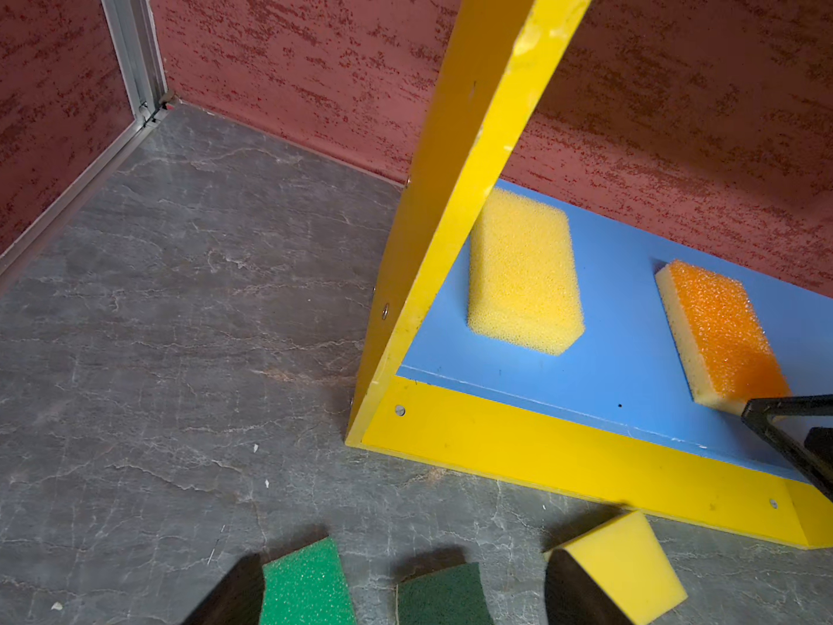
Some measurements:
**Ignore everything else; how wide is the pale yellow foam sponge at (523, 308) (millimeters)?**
75

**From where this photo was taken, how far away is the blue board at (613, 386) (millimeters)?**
269

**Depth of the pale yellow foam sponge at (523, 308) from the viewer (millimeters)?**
245

